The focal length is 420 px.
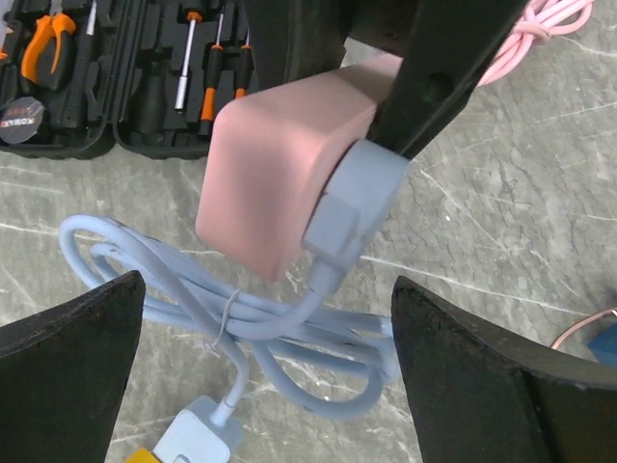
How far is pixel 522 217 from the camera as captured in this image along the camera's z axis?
1.113 feet

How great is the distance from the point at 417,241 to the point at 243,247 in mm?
262

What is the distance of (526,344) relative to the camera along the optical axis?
0.091 metres

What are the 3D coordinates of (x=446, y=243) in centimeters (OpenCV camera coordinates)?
(11.1, 1.0, 34.3)

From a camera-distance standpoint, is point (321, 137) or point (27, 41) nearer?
point (321, 137)

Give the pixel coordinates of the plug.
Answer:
(354, 199)

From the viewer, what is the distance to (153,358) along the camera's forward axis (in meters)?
0.358

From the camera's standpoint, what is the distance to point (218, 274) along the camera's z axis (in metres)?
0.366

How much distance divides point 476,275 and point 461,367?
262 millimetres

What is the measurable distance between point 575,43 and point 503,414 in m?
0.396

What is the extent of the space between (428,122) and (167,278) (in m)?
0.121

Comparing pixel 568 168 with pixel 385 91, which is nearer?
pixel 385 91

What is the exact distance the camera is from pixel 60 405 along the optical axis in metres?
0.090

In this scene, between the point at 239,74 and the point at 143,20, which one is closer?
the point at 239,74

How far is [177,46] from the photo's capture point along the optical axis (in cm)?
39.9

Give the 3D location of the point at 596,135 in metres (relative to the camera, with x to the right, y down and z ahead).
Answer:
(0.230, -0.077, 0.345)

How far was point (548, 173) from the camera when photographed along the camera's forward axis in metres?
0.344

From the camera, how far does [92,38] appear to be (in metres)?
0.422

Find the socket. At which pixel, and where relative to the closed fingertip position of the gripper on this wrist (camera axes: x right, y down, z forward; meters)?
[281,182], offset (0.009, -0.029, -0.055)
